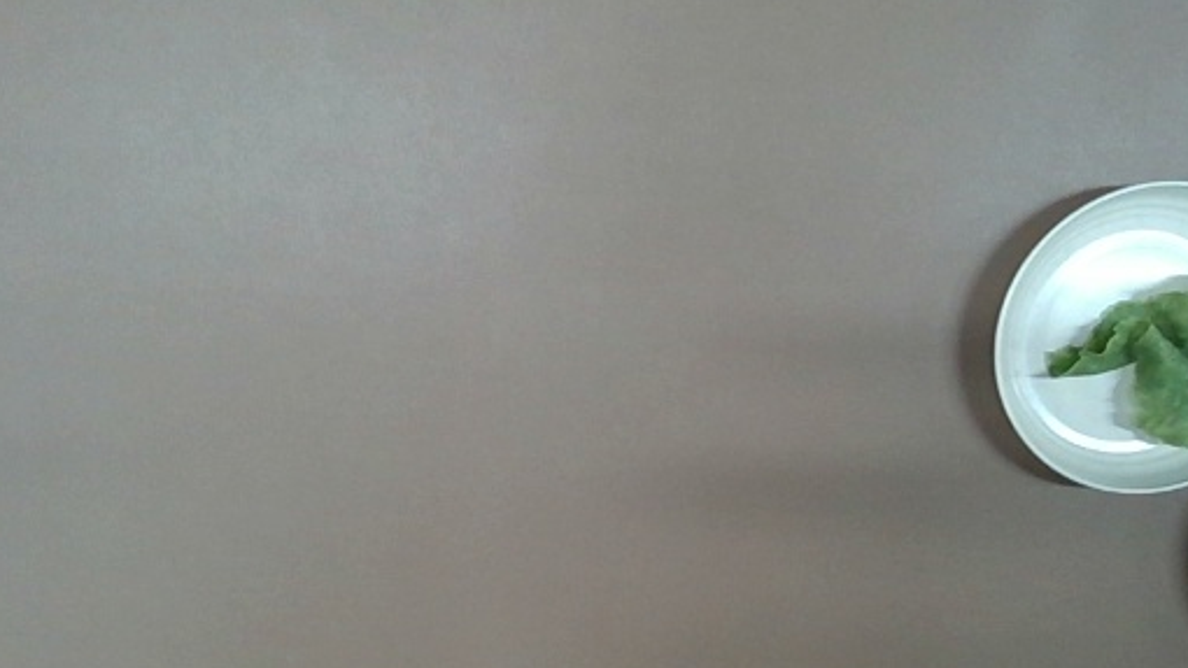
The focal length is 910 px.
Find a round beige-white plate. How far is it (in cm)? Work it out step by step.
Location: (1151, 236)
Edges: (1155, 182), (1155, 492)
Size in the image = 492 - 182 = 310 px
Physical size ≈ 19.8 cm
Distance = focal length * physical size / size in the image = 910 * 19.8 / 310 = 58.1 cm
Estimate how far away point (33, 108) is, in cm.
57.4
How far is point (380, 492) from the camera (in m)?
0.62
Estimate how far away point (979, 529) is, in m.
0.61
